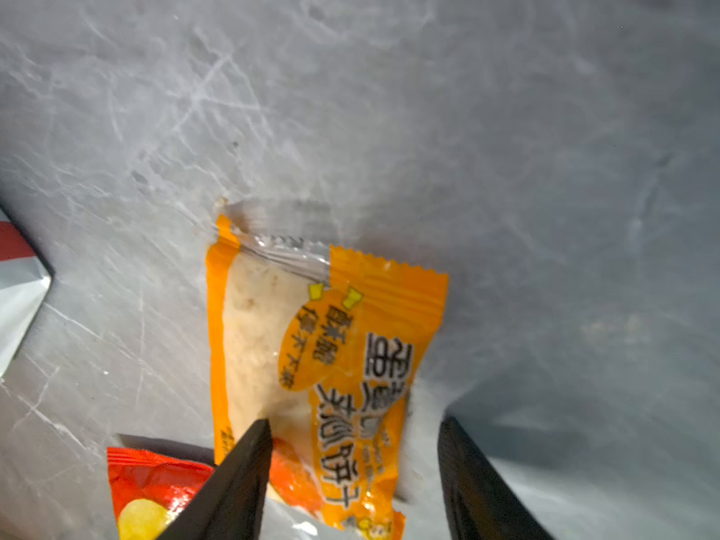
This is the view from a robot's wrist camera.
the orange packet at (325, 354) side-to-side offset relative to the gripper:
0.007 meters left
Image vertical correction to aim the jaws at the orange packet at (325, 354):
up
depth of the orange packet at (325, 354):
0.081 meters
